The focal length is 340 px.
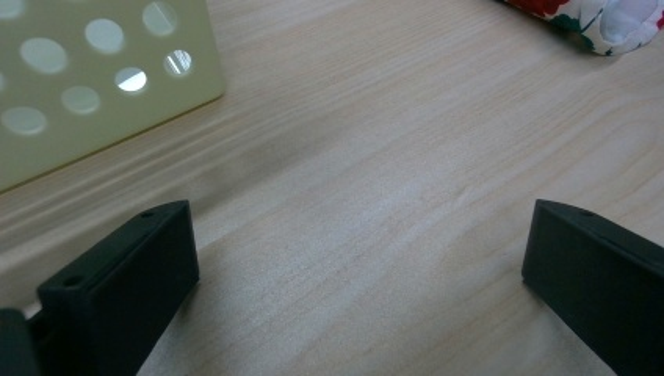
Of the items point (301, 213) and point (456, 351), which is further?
point (301, 213)

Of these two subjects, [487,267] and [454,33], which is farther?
[454,33]

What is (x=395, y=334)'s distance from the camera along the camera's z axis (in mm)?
88

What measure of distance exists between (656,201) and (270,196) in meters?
0.125

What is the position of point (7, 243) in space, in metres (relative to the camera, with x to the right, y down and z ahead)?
(-0.095, 0.016, 0.099)

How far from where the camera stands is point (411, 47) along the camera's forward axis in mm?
150

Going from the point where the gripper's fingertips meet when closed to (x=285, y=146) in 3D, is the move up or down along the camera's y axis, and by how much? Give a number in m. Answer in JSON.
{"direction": "up", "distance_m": 0.022}

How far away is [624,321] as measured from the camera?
63 millimetres

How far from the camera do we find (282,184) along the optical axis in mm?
112

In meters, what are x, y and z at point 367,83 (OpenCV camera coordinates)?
(0.014, -0.042, 0.138)

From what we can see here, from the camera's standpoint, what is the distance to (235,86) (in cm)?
13.6

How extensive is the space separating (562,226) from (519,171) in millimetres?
45

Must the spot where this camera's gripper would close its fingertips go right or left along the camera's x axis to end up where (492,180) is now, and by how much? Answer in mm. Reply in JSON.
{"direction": "right", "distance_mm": 44}

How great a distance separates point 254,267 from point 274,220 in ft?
0.051

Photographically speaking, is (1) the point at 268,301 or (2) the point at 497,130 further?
(2) the point at 497,130

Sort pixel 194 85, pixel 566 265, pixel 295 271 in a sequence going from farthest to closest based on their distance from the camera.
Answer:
pixel 194 85
pixel 295 271
pixel 566 265

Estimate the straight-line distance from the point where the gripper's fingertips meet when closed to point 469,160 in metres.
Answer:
0.042

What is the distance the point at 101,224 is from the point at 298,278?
0.063m

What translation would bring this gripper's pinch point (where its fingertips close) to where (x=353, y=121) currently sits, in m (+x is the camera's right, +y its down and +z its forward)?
(-0.002, -0.032, 0.013)

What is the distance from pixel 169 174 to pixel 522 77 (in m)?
0.142

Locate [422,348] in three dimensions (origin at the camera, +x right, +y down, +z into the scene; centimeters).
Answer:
(2.3, 4.1, 8.6)

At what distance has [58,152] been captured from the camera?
106 mm

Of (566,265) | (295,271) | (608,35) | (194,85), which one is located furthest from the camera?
(608,35)

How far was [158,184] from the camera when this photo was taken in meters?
0.111

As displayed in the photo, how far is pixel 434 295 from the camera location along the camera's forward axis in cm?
9.3

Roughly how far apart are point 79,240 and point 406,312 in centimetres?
9.7

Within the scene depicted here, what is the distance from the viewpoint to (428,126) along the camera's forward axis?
126 millimetres
